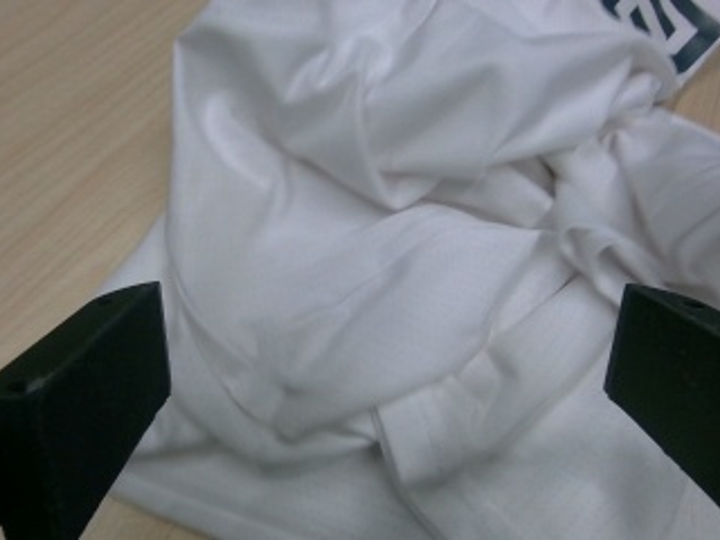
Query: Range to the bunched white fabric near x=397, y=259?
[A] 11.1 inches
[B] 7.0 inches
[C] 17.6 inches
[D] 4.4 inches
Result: [B] 7.0 inches
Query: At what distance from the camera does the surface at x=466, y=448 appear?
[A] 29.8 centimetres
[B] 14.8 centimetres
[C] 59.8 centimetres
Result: [B] 14.8 centimetres
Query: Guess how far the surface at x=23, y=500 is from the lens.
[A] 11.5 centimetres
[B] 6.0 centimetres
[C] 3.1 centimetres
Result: [B] 6.0 centimetres
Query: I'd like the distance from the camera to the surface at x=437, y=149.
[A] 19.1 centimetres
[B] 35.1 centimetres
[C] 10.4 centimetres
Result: [A] 19.1 centimetres
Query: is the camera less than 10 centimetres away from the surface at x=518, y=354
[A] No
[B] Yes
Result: [A] No
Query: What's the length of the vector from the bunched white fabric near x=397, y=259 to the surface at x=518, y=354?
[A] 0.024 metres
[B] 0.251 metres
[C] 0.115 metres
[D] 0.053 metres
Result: [D] 0.053 metres
